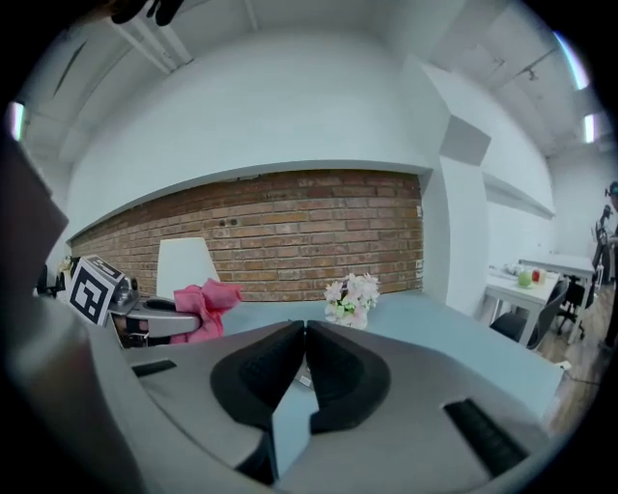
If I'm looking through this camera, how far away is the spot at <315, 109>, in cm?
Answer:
It's about 53.7 cm away.
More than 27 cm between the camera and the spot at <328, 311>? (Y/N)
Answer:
Y
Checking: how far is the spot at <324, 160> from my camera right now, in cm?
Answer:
It's 56.3 cm away.
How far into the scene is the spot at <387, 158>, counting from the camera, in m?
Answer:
Depth: 0.556 m.
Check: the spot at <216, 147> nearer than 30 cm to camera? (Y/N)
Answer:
N
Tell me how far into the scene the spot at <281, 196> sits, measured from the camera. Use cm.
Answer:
Roughly 69.7 cm from the viewpoint.
